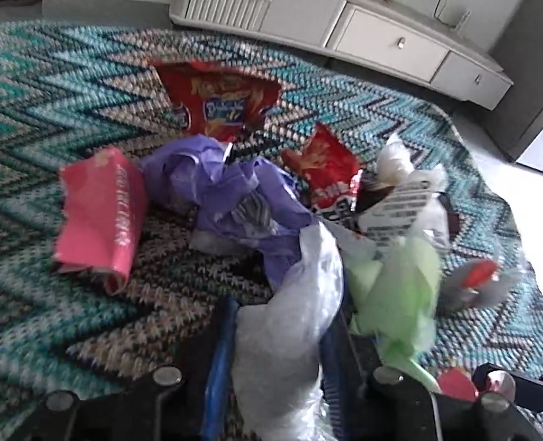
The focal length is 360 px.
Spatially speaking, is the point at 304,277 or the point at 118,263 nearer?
the point at 304,277

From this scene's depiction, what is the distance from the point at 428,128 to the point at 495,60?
205.7 cm

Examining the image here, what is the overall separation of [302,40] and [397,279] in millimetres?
1398

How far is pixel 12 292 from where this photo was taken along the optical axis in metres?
0.136

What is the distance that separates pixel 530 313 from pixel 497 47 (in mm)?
2238

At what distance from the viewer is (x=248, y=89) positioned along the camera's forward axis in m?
0.190

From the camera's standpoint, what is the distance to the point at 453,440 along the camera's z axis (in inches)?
2.39

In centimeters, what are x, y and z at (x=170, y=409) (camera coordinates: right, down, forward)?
(-2.2, 4.1, 6.8)

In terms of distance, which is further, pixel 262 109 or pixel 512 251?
pixel 512 251

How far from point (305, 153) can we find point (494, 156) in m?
1.931

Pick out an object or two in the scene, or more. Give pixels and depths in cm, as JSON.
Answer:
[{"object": "smaller red packet", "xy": [327, 173], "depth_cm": 20.9}, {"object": "pink packet", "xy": [98, 220], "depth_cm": 14.6}, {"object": "pale green sheet", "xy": [394, 294], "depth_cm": 14.1}, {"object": "red snack bag", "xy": [219, 103], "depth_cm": 20.7}, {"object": "white cabinet", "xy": [330, 12], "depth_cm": 123.2}, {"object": "purple bag", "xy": [230, 200], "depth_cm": 15.9}]

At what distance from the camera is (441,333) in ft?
0.671

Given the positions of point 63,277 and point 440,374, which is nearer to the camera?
point 63,277

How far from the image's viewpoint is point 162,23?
1.245 metres

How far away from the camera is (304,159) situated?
0.754ft

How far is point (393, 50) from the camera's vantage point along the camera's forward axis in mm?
1420

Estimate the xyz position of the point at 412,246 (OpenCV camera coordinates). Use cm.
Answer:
(6.1, 1.1, 14.8)

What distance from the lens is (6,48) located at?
23.7 centimetres
